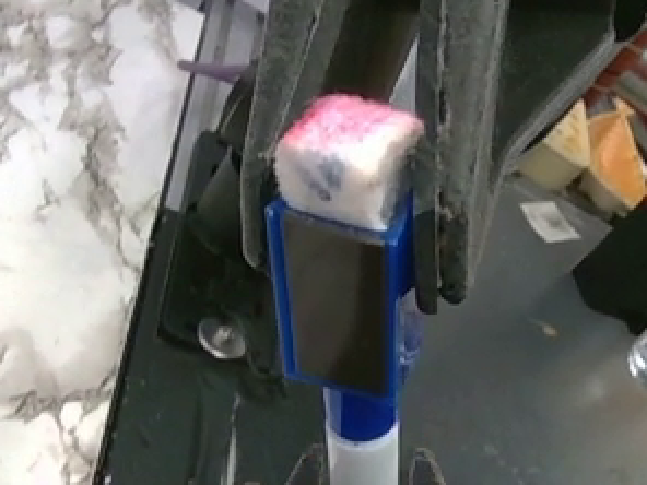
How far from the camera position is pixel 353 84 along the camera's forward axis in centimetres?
9.3

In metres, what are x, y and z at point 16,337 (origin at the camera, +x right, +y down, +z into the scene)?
(-0.150, 0.048, 0.435)

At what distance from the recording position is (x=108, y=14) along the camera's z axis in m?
0.679

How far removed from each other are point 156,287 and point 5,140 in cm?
12.1

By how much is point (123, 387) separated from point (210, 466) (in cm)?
6.1

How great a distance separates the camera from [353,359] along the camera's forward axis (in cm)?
8.9

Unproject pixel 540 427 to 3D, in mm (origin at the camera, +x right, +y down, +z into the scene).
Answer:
(161, 136, 613)

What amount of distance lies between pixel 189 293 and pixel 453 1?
437 mm

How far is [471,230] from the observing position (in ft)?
0.268

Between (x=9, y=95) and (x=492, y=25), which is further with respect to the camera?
(x=9, y=95)

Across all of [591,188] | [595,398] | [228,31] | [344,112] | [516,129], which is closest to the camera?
[344,112]

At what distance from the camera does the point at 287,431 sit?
47.9 cm

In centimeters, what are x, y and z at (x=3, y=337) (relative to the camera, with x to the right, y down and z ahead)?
(-15.5, 4.7, 43.1)

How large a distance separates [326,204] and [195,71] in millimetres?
622

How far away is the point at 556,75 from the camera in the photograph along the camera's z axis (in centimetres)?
12.4

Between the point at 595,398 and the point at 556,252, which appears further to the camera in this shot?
the point at 556,252

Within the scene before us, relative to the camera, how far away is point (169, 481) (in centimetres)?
42.1

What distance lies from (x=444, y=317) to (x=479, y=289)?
0.067 metres

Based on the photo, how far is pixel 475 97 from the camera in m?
0.081

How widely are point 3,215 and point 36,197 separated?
0.088ft

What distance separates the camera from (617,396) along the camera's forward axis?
0.703m

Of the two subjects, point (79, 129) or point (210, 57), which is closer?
point (79, 129)

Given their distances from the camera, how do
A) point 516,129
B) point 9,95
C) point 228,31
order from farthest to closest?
point 228,31, point 9,95, point 516,129
